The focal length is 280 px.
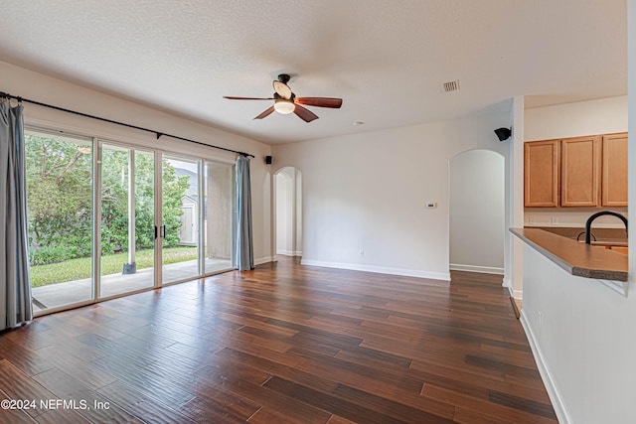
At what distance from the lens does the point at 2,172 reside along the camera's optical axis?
2932mm

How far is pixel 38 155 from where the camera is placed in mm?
3412

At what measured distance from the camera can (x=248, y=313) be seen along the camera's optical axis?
137 inches

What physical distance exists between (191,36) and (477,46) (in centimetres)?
271

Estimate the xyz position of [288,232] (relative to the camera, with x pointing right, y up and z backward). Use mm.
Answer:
(-873, -621, -8281)

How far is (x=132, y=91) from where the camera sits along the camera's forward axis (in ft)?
12.4

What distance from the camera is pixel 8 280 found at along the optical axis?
2.96m

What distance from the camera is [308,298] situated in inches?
160

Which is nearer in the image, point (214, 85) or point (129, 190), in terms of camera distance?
point (214, 85)

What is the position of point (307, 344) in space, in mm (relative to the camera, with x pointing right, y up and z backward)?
(-100, -1273, -2678)

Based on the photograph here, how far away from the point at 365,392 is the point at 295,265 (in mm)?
4616

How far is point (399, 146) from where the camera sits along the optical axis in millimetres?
5480

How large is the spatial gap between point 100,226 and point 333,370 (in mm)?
3701

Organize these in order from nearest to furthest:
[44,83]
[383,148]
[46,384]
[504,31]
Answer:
[46,384], [504,31], [44,83], [383,148]

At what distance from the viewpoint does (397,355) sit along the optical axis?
8.04 feet

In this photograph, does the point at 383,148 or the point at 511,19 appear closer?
the point at 511,19

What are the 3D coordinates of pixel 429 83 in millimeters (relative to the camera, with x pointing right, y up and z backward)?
(1419, 1627, -3529)

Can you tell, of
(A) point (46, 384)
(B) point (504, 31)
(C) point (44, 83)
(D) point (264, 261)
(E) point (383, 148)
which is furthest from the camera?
(D) point (264, 261)

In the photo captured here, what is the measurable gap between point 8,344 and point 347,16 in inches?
170

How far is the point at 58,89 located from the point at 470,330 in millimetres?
5596

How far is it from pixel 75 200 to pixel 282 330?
3.26 metres

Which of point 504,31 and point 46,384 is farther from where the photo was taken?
point 504,31

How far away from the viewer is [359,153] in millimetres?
5914
